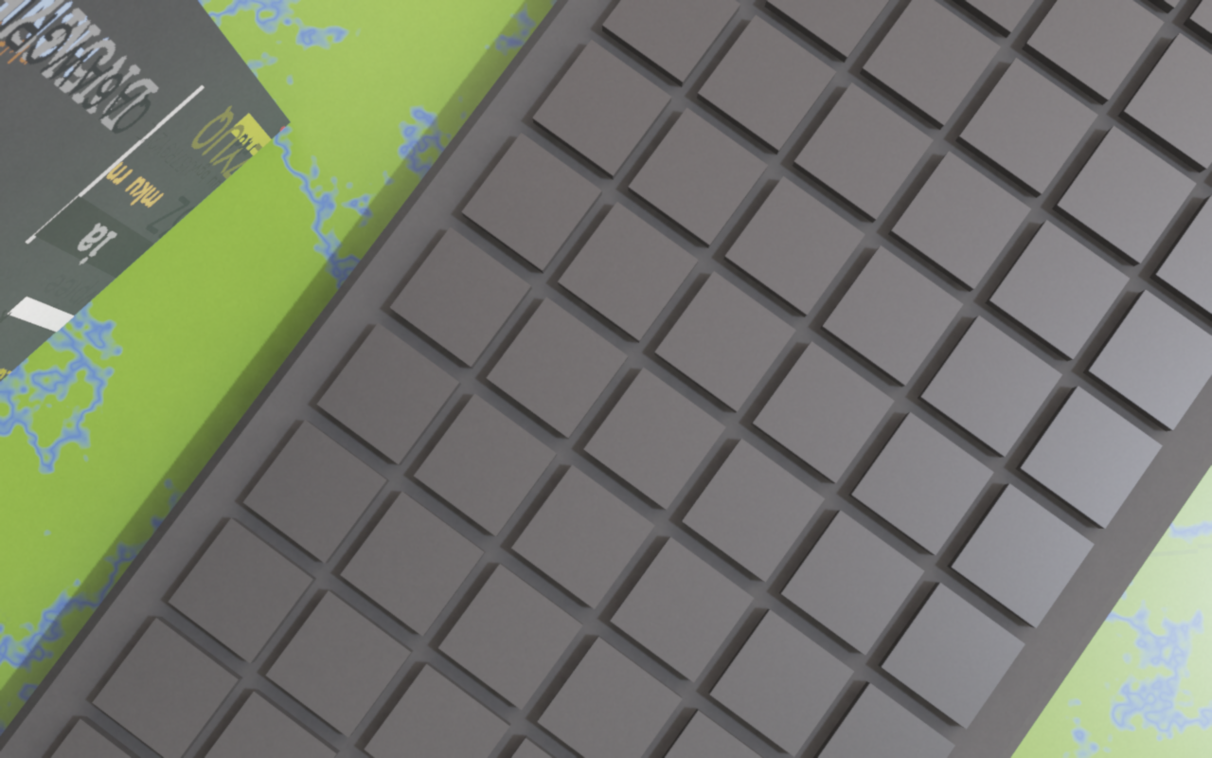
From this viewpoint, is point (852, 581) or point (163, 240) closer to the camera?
point (852, 581)

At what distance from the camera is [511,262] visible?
0.778 feet

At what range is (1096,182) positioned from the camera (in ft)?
0.774

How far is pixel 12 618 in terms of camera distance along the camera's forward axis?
0.804ft

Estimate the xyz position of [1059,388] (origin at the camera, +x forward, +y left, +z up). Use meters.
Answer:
(0.235, -0.072, -0.001)

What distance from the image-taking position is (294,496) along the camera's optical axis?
230 millimetres

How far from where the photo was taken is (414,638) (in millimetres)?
231

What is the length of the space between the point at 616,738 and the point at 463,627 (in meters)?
0.029

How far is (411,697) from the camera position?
0.227 meters

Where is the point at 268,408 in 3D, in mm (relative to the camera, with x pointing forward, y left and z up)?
(235, 54, -5)

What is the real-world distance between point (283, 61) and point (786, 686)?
13.5cm

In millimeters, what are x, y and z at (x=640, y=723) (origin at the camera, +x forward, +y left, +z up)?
(227, -5, -53)

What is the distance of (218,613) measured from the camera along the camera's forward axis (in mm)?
228

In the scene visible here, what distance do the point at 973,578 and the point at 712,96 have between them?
0.087 metres

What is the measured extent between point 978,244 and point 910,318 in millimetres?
16

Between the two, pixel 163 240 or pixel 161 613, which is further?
pixel 163 240

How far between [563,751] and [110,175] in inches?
4.36

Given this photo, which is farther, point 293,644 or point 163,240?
point 163,240

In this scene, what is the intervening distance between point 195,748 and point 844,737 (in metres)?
0.100

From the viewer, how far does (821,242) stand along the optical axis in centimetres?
23.5

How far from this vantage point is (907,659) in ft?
0.748
